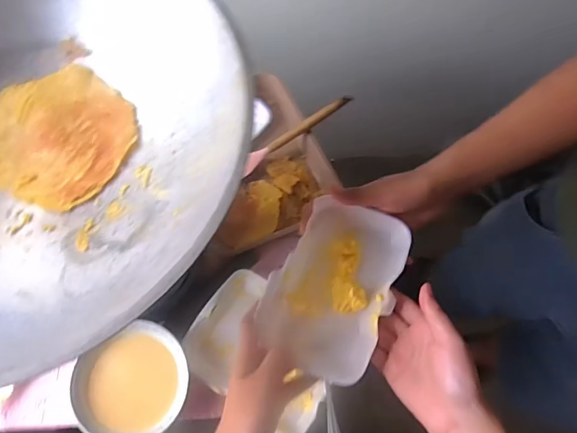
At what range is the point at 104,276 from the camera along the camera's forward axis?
0.400 metres

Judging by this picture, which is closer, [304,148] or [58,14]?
[58,14]

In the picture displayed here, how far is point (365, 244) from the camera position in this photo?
1.562ft

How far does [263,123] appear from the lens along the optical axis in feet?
2.880

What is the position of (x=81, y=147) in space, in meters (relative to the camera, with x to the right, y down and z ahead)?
(-0.227, -0.075, 0.476)

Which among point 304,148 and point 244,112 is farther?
point 304,148

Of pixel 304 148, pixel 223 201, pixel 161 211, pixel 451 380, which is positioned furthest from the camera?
pixel 304 148

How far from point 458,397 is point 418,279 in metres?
0.906

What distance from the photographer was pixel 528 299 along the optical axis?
734 millimetres

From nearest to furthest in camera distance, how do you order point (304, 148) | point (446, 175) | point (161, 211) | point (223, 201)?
point (223, 201) → point (161, 211) → point (446, 175) → point (304, 148)

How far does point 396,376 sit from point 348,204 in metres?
0.177

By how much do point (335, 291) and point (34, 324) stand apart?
0.276 meters

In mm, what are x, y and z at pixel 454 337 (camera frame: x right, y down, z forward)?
(144, 106, 397)

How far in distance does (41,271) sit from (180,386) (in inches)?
12.45

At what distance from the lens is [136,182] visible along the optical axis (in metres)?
0.460

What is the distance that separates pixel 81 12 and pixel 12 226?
0.811ft

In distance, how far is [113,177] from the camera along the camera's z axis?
0.465 m

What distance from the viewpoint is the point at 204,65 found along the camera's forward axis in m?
0.427

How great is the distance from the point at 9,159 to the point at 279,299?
32.9cm

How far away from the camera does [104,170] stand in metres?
0.467

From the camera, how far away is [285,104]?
87.9cm

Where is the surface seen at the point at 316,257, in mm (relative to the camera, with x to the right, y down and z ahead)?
(29, 43, 471)

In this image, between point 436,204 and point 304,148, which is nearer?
point 436,204
